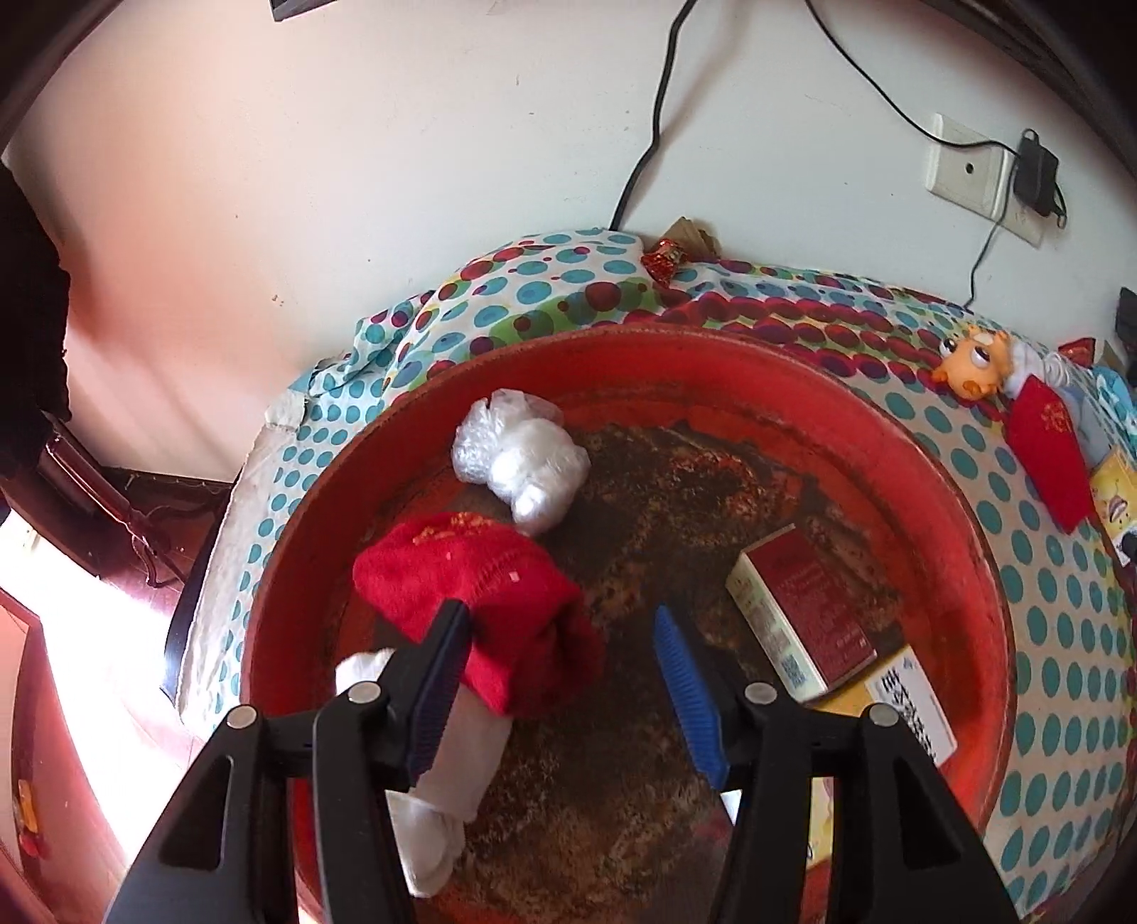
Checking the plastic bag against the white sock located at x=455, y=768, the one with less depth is the white sock.
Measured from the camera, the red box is 5.2 inches away.
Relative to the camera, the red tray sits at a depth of 6.5 inches.
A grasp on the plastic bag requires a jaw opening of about 1.8 inches.
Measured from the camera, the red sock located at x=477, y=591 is 4.8 inches away.
